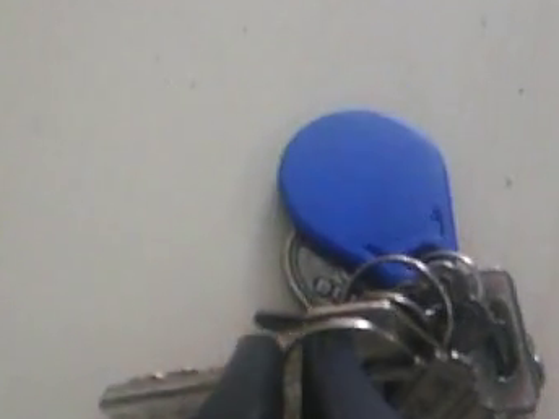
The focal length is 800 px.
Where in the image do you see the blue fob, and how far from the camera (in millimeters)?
(366, 190), 143 millimeters

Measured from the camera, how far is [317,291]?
14.5 centimetres

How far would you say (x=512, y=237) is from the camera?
6.07 inches

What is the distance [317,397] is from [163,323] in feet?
0.177

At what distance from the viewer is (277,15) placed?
16.8cm

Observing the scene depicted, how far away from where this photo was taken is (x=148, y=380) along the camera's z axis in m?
0.143

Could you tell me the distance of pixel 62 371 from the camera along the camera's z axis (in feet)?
0.475

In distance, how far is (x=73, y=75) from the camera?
16.2 cm

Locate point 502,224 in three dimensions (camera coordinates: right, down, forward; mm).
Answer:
(44, 3, 155)

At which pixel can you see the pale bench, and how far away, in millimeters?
(28, 124), 159 millimeters

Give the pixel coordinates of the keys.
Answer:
(408,351)

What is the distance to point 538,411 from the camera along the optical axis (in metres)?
0.144

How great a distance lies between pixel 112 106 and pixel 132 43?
1.4 cm

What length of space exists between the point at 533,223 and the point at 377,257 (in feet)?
0.127

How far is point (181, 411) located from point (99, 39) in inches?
3.01

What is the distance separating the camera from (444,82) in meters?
0.164

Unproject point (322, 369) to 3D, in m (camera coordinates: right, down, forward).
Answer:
(0.006, 0.022, 0.110)
